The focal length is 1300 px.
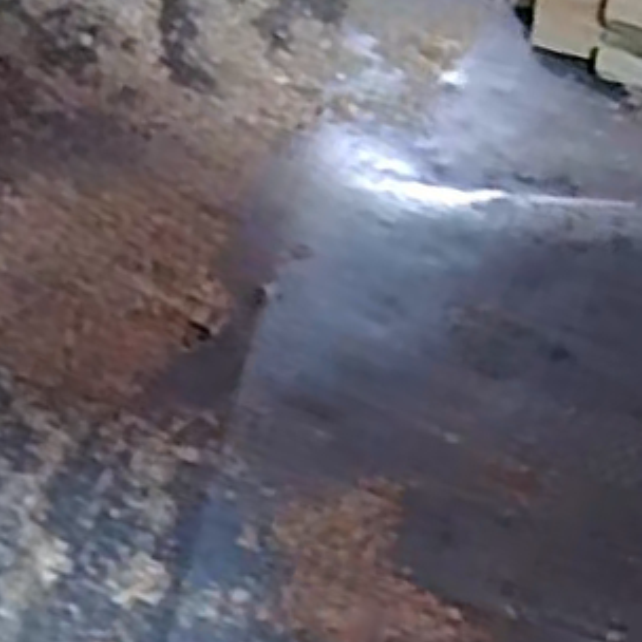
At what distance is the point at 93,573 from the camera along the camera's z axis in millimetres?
811

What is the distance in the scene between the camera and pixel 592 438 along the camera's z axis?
2.674ft

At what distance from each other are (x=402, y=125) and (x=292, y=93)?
0.095 m

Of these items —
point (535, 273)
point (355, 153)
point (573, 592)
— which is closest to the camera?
point (573, 592)

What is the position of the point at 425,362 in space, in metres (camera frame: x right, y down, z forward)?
(0.070, 0.027, 0.868)

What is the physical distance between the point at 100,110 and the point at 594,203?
40.3 cm

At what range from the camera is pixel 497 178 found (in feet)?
3.135

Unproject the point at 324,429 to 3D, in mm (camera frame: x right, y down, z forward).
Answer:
(3, 68, 843)

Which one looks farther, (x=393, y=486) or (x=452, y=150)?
(x=452, y=150)

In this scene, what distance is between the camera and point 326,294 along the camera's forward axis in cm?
90.6

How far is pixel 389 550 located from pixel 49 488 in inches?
8.69

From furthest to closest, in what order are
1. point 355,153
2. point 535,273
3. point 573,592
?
point 355,153 → point 535,273 → point 573,592

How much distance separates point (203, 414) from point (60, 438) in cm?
9.5

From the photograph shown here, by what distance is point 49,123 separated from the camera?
1.044m

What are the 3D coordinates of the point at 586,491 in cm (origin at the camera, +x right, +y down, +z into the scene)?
(16.1, 10.3, 79.7)

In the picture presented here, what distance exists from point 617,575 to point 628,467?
7.0 cm

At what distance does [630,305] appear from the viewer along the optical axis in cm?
86.6

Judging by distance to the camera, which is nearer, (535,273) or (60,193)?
(535,273)

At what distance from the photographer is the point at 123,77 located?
1066 mm

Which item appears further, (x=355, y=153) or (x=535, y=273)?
(x=355, y=153)

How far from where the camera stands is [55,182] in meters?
1.003

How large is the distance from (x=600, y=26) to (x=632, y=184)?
0.137 metres

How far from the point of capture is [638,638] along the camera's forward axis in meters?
0.741
